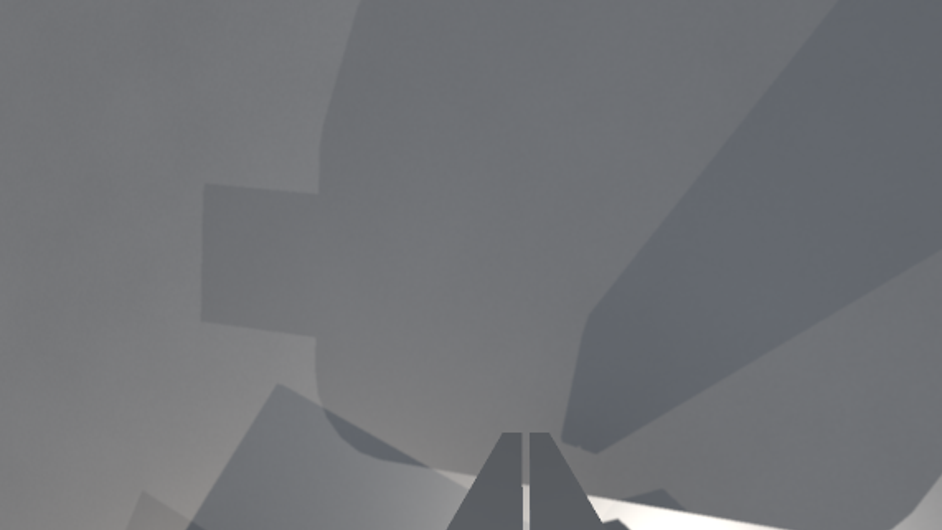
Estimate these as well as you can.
the spot at pixel (84,525) left/right of gripper: left
the spot at pixel (593,316) left/right of gripper: right
wrist-cam vertical offset from the tool axis to the spot at pixel (84,525): 23 millimeters down
tool-frame up/down offset to the spot at pixel (593,316): 19 millimeters up
forward distance from fingertips along the tool axis to the spot at pixel (593,316): 12 millimeters
